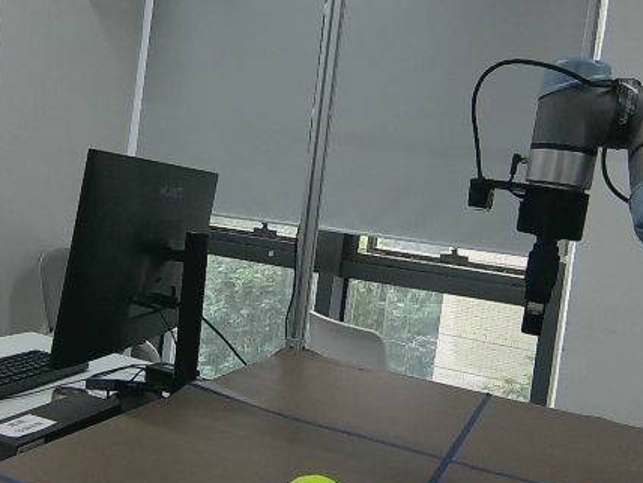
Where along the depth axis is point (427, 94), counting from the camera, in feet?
8.2 ft
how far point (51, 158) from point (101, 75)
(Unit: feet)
1.3 ft
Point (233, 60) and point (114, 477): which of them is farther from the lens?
point (233, 60)
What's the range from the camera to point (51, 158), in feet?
8.0 ft
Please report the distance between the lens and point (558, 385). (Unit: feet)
7.7 ft
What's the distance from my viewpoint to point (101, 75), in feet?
8.6 ft
